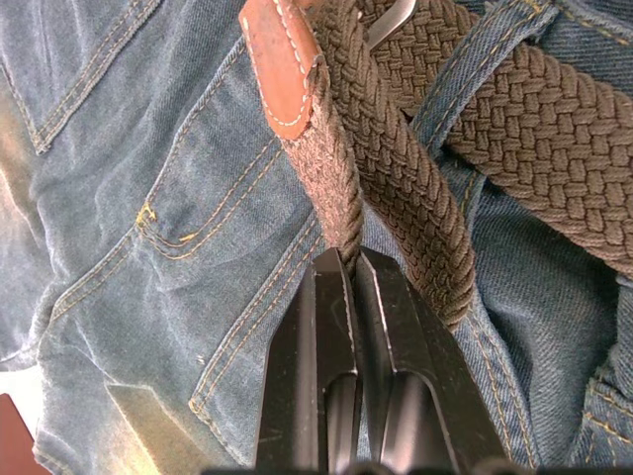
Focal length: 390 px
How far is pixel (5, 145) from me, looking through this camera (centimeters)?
Roughly 24.5 cm from the viewpoint.

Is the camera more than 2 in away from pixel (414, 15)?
Yes.

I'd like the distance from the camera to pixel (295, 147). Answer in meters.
Looks like 0.096 m.

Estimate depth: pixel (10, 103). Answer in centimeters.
About 23.6 cm from the camera.

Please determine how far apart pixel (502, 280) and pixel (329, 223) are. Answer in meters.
approx 0.052 m

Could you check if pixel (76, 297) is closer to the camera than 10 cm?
No.

